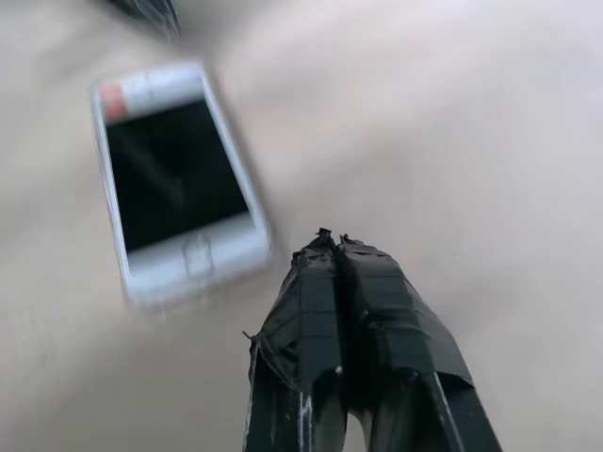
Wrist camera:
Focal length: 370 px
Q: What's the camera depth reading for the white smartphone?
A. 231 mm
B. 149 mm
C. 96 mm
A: B.
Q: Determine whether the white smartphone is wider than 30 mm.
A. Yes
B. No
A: A.
